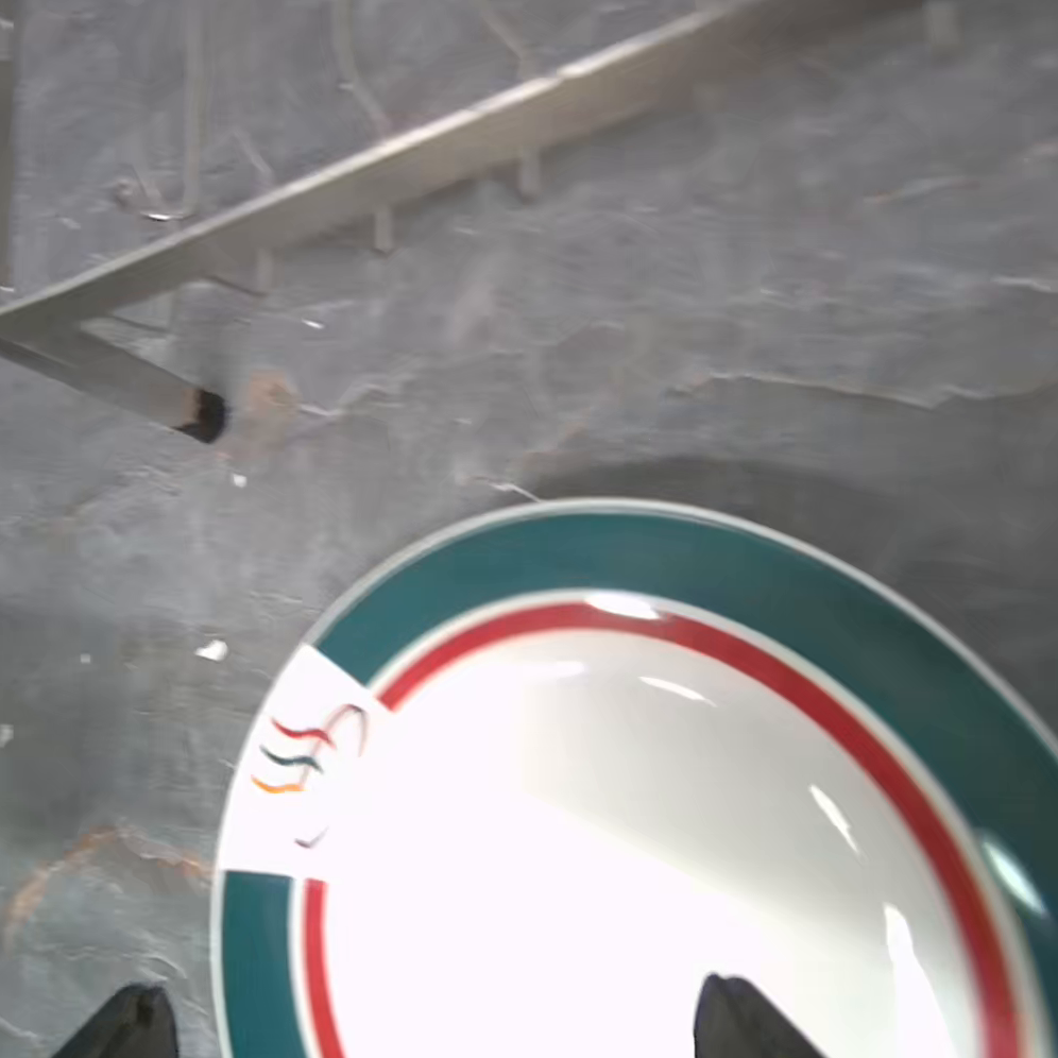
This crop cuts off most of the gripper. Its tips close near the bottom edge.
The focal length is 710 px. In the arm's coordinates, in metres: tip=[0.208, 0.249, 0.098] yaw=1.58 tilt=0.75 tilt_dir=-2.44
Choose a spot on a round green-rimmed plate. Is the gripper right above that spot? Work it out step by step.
Round green-rimmed plate: pixel (628, 756)
Where the gripper would land: (612, 862)
Gap right in the picture ≈ 0.005 m
Gap up in the picture ≈ 0.024 m
Picture right, in the arm's axes = (cos(yaw), sin(yaw)) = (cos(1.58), sin(1.58)) = (-0.009, 1.000)
Picture up, in the arm's axes = (-sin(yaw), cos(yaw)) = (-1.000, -0.009)
Move = gap right × picture right + gap up × picture up = 0.005 × (-0.009, 1.000) + 0.024 × (-1.000, -0.009) = (-0.024, 0.005) m
New position = tip + move = (0.208, 0.249) + (-0.024, 0.005) = (0.184, 0.254) m
Distance to move = √((-0.024)² + 0.005²) = 0.025 m
Lined up (within 0.02 m)? 0.025 ≥ 0.02, so no
